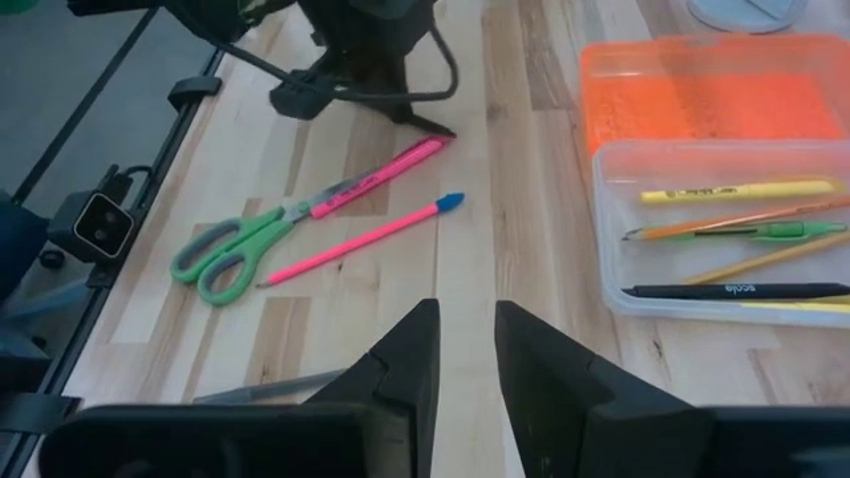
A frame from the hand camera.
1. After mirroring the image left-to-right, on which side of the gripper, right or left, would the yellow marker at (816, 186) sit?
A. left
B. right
A
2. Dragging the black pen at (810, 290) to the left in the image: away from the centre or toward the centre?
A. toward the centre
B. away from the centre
A
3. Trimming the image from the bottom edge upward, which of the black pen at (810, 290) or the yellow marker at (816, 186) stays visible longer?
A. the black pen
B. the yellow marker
B
